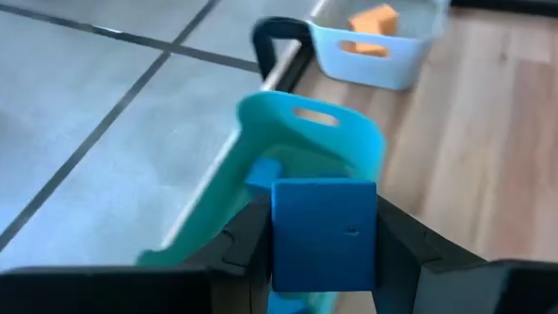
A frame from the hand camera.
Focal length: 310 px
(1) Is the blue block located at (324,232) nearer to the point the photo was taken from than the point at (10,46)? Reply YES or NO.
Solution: YES
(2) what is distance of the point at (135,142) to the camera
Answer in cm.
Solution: 154.5 centimetres
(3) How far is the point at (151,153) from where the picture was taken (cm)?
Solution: 149.3 centimetres
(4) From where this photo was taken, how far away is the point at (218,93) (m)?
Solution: 1.620 metres
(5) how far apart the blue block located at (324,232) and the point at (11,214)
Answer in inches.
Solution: 73.5 inches
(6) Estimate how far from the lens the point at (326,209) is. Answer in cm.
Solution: 8.4 centimetres
